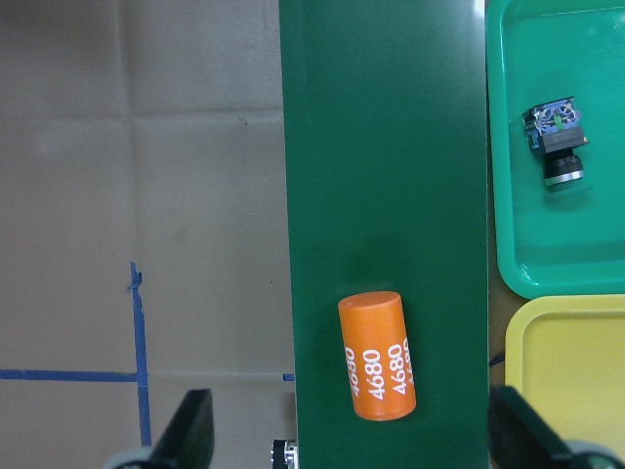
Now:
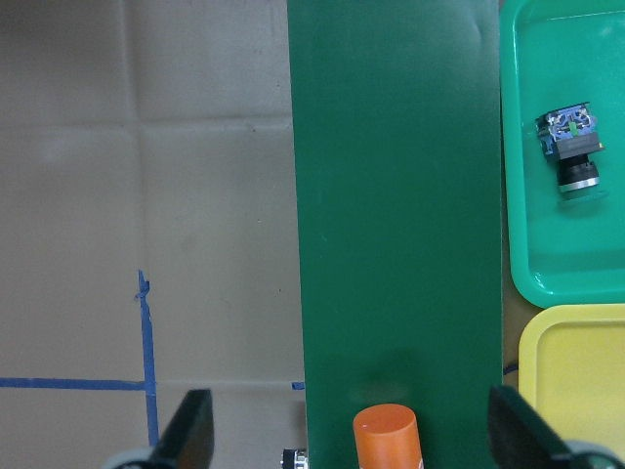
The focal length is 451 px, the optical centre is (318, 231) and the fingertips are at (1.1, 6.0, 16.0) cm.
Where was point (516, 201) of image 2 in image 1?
[502, 194]
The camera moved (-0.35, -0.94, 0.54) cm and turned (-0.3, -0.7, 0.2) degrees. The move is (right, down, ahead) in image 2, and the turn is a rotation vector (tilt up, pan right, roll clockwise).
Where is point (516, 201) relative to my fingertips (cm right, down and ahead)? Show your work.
Match in image 1: (502, 194)
Lens distortion: small, but the parallax is too slight for a reliable depth
Estimated depth ≈ 36.6 cm
Right of the camera = (x − centre x) × depth ÷ focal length = (516 − 318) × 36.6 ÷ 451 = 16.1 cm
Down from the camera = (y − centre y) × depth ÷ focal length = (201 − 231) × 36.6 ÷ 451 = -2.4 cm
From the fingertips = (right, down, depth) − fingertips = (16.1, -2.4, 36.6) − (1.1, 6.0, 16.0) = (15.0, -8.4, 20.6) cm
Would the fingertips close on that exact spot? no
